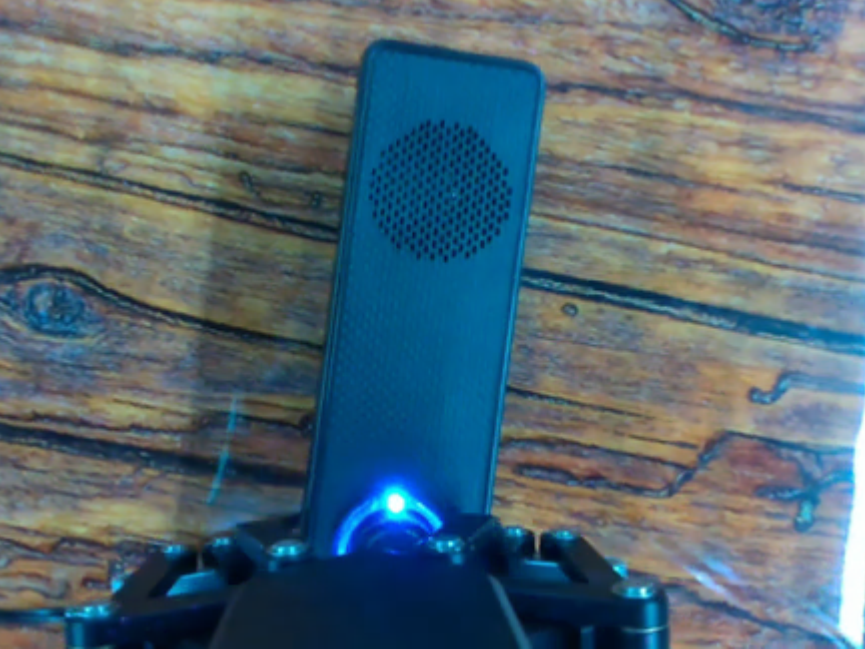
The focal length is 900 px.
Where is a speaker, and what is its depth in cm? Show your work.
Pixel: (441, 159)
Edge pixels: (396, 507), (456, 52)
Apparent span = sqrt((456 - 396)^2 + (507 - 52)^2) = 459 px
Physical span: about 14.3 cm
Distance from the camera = focal length * physical span / apparent span = 900 * 14.3 / 459 = 28.0 cm
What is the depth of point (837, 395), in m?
0.347
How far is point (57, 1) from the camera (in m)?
0.331
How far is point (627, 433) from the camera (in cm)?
34.4
